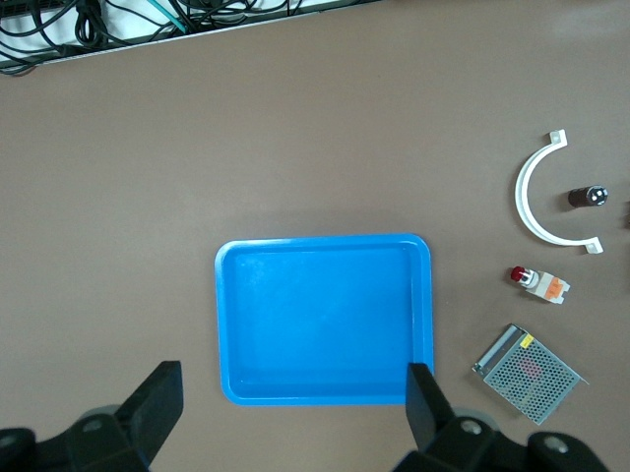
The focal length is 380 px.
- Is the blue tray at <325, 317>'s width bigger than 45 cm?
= no
